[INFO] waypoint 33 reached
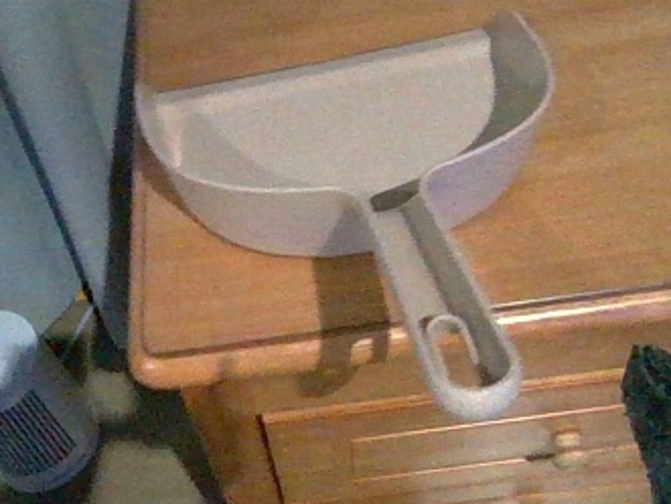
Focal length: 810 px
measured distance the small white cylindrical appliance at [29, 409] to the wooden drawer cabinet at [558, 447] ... 478 mm.
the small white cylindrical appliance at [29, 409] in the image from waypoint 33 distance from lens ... 751 mm.
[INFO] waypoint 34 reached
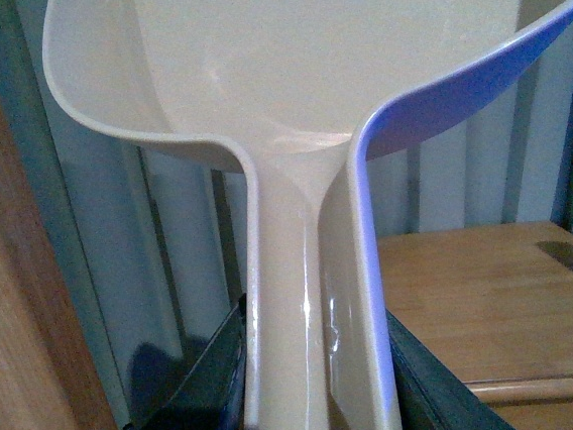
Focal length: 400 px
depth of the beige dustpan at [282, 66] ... 186 mm.
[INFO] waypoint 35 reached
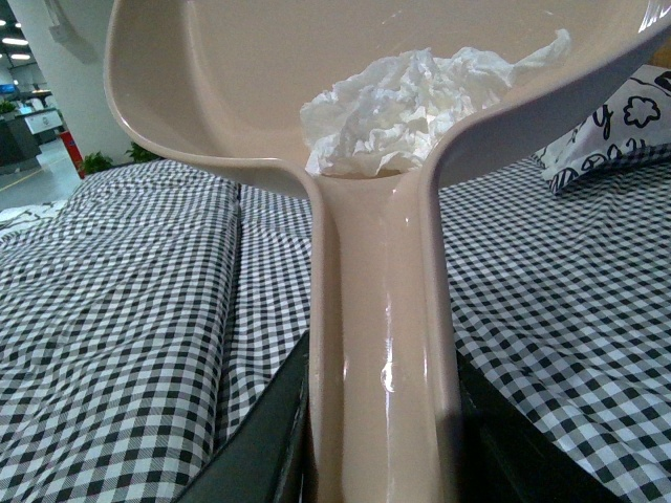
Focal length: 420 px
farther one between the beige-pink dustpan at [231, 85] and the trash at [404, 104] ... The beige-pink dustpan.
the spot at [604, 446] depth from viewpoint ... 342 mm.
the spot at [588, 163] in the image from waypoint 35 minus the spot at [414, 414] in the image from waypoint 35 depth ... 680 mm.
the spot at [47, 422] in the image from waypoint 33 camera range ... 784 mm.
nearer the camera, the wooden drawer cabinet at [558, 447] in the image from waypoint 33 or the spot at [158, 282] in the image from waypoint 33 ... The spot at [158, 282] in the image from waypoint 33.
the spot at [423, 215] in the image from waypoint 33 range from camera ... 365 mm.
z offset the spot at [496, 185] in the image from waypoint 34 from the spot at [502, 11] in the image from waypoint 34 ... 613 mm.
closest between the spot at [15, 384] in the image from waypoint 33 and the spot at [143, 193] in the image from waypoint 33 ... The spot at [143, 193] in the image from waypoint 33.
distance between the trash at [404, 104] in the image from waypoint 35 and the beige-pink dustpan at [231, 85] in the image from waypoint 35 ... 106 mm.
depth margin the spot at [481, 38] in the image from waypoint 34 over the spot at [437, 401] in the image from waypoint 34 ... 94 mm.
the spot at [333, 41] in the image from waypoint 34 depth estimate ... 181 mm.
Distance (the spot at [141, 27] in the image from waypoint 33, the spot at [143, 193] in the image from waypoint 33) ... 149 mm.
